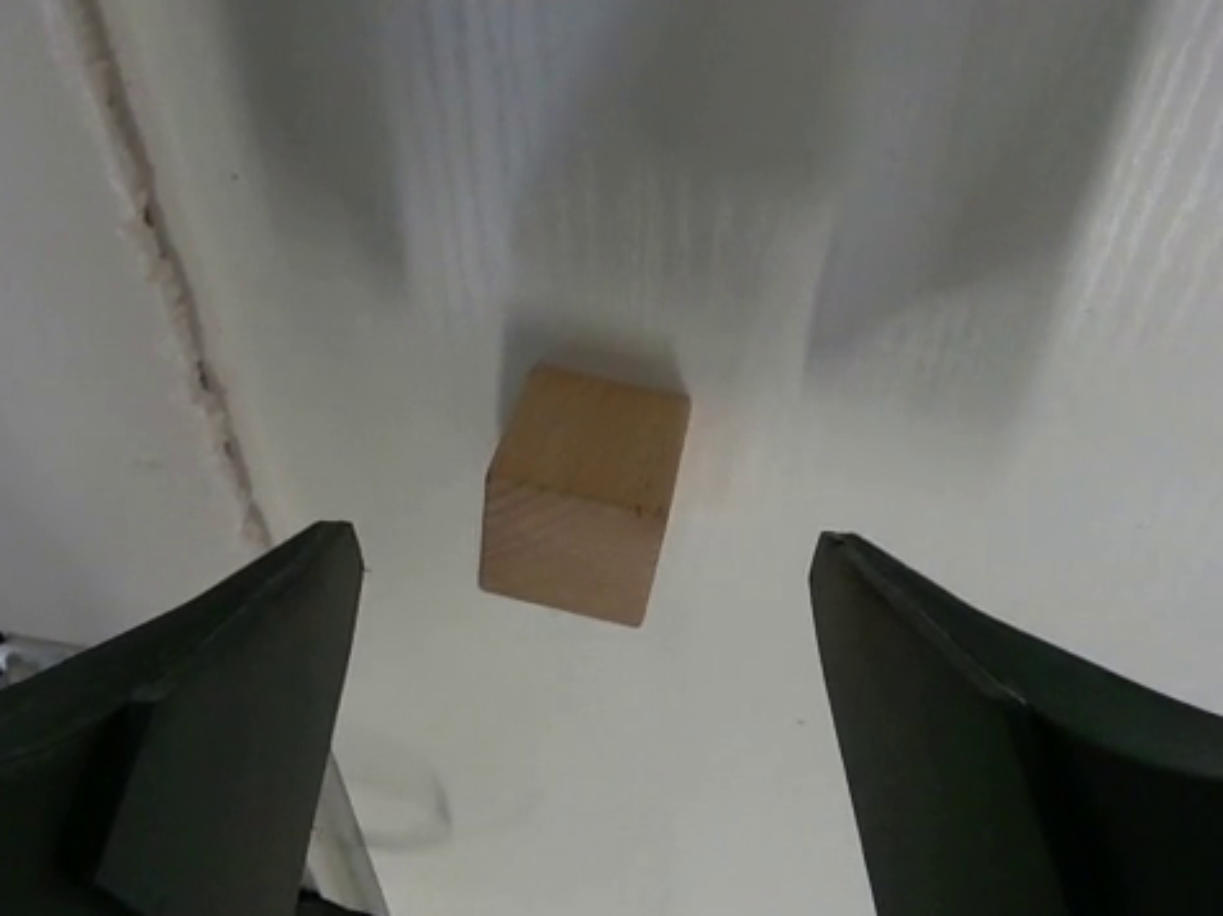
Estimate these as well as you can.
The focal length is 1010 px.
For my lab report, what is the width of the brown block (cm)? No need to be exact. 3
